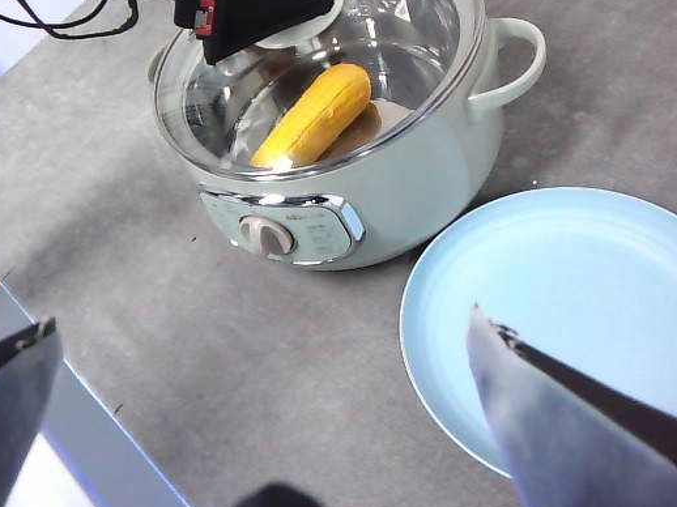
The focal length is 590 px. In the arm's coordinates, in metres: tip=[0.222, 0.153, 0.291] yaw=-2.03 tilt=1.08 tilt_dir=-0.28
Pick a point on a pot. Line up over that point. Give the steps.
Pot: pixel (390, 197)
Spot straight below the gripper: below the image
Gap right in the image ≈ 0.024 m
Gap up in the image ≈ 0.188 m
Image right, in the arm's axes = (cos(yaw), sin(yaw)) = (cos(-2.03), sin(-2.03)) = (-0.443, -0.896)
Image up, in the arm's axes = (-sin(yaw), cos(yaw)) = (0.896, -0.443)
Move = gap right × image right + gap up × image up = 0.024 × (-0.443, -0.896) + 0.188 × (0.896, -0.443) = (0.158, -0.105) m
New position = tip + move = (0.222, 0.153) + (0.158, -0.105) = (0.380, 0.048) m
Distance to move = √(0.158² + (-0.105)²) = 0.190 m
Lined up already (within 0.02 m)? 0.190 ≥ 0.02, so no
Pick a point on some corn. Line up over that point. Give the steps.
Corn: pixel (315, 114)
Spot straight below the gripper: below the image
Gap right in the image ≈ -0.021 m
Gap up in the image ≈ 0.284 m
Image right, in the arm's axes = (cos(yaw), sin(yaw)) = (cos(-2.03), sin(-2.03)) = (-0.443, -0.896)
Image up, in the arm's axes = (-sin(yaw), cos(yaw)) = (0.896, -0.443)
Move = gap right × image right + gap up × image up = -0.021 × (-0.443, -0.896) + 0.284 × (0.896, -0.443) = (0.264, -0.107) m
New position = tip + move = (0.222, 0.153) + (0.264, -0.107) = (0.486, 0.046) m
Distance to move = √(0.264² + (-0.107)²) = 0.285 m
Lined up already (within 0.02 m)? 0.285 ≥ 0.02, so no
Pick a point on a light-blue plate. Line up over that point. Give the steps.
Light-blue plate: pixel (554, 299)
Spot straight below the gripper: below the image
Gap right in the image ≈ 0.116 m
Gap up in the image ≈ 0.143 m
Image right, in the arm's axes = (cos(yaw), sin(yaw)) = (cos(-2.03), sin(-2.03)) = (-0.443, -0.896)
Image up, in the arm's axes = (-sin(yaw), cos(yaw)) = (0.896, -0.443)
Move = gap right × image right + gap up × image up = 0.116 × (-0.443, -0.896) + 0.143 × (0.896, -0.443) = (0.077, -0.167) m
New position = tip + move = (0.222, 0.153) + (0.077, -0.167) = (0.299, -0.014) m
Distance to move = √(0.077² + (-0.167)²) = 0.184 m
Lined up already (within 0.02 m)? 0.184 ≥ 0.02, so no
